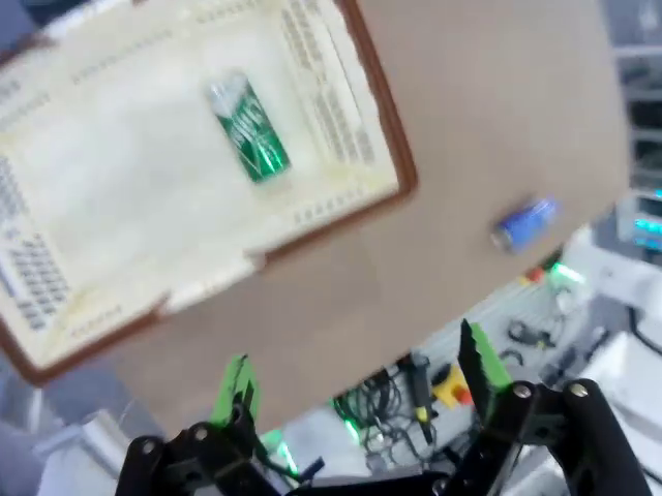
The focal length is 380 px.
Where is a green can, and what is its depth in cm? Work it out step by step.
Position in the image: (248, 126)
Edges: (228, 137), (267, 116)
Apparent span = sqrt((267 - 228)^2 + (137 - 116)^2) = 44 px
True span ≈ 4.9 cm
Distance = focal length * true span / apparent span = 380 * 4.9 / 44 = 42.3 cm
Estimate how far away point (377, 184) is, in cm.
33.6
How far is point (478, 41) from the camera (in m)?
0.51
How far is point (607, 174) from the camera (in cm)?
72.3
